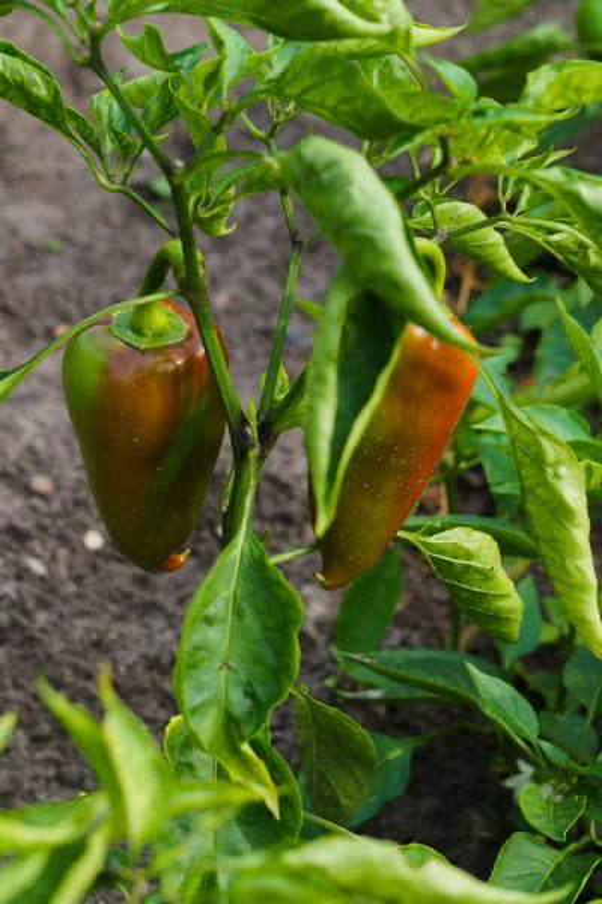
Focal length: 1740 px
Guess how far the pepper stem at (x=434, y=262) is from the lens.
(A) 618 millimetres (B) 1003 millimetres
A

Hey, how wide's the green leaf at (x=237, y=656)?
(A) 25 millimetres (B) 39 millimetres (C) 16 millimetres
B

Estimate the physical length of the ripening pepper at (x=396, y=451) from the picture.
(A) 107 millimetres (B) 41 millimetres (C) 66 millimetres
A

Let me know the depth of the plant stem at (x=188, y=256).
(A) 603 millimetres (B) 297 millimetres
A

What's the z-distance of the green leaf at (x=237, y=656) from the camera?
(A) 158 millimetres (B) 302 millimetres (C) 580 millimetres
C

